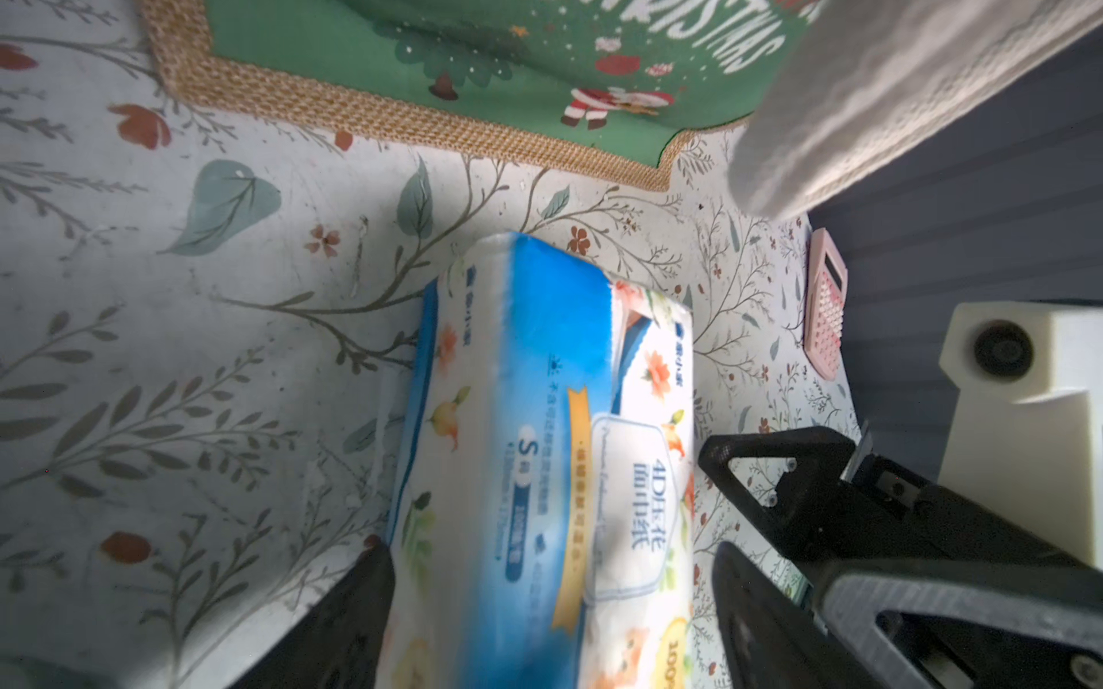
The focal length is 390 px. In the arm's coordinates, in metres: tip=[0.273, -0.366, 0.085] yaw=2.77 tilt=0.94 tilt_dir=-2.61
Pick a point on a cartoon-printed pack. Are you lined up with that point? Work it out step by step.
Cartoon-printed pack: at (542, 508)
Spot straight below the gripper: (551, 562)
Offset right in the picture ~ -0.008 m
Offset up in the picture ~ 0.013 m
Picture right, in the arm's axes = (cos(yaw), sin(yaw)) = (cos(2.77), sin(2.77)) = (-0.932, 0.363)
Picture up, in the arm's axes = (-sin(yaw), cos(yaw)) = (-0.363, -0.932)
Move = offset right * picture right + offset up * picture up = -0.008 * (-0.932, 0.363) + 0.013 * (-0.363, -0.932) = (0.003, -0.015) m
New position = tip + move = (0.273, -0.366) + (0.003, -0.015) = (0.276, -0.381) m
Length of the move = sqrt(0.003**2 + (-0.015)**2) = 0.015 m
Lined up (within 0.02 m)? 0.015 < 0.02, so yes
